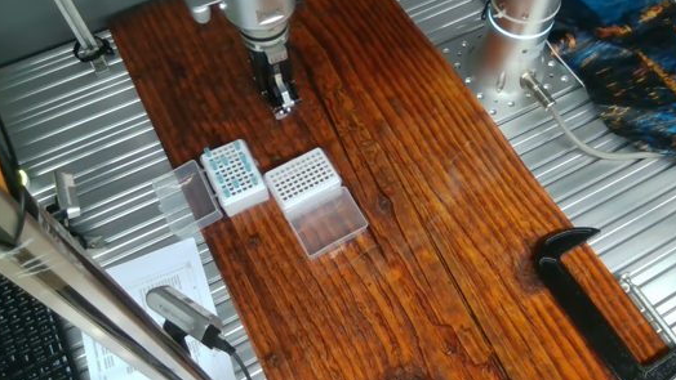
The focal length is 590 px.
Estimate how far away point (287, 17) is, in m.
0.780
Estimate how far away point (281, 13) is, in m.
0.767
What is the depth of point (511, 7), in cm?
105.7
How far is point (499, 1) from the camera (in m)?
1.074
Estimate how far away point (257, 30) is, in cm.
77.1
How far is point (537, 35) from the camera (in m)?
1.108
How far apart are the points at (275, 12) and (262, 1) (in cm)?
2.8
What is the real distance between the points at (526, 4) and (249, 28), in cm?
51.3
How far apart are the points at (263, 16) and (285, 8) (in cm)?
3.2
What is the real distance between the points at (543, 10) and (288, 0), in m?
0.504
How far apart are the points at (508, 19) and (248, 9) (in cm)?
53.1
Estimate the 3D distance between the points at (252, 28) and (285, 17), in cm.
4.6
